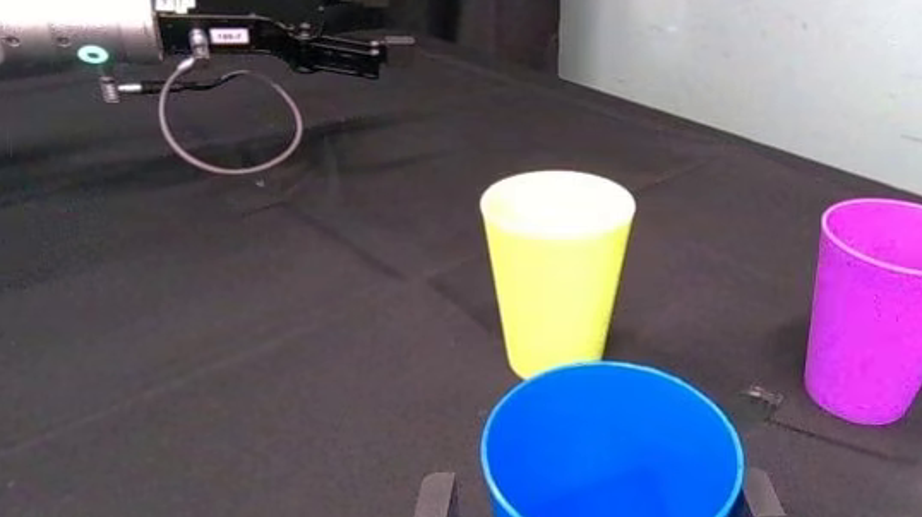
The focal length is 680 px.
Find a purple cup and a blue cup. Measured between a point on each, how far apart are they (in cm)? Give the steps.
Purple cup: pixel (900, 271), depth ≈ 23.8 cm
Blue cup: pixel (610, 463), depth ≈ 20.5 cm
Difference across the image ≈ 12.1 cm
Depth difference = 23.8 - 20.5 = 3.3 cm
Straight-line distance = sqrt(difference across the image^2 + depth difference^2) = sqrt(12.1^2 + 3.3^2) = 12.5 cm
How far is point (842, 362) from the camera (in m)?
0.274
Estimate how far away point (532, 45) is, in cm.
94.6
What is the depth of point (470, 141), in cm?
56.5
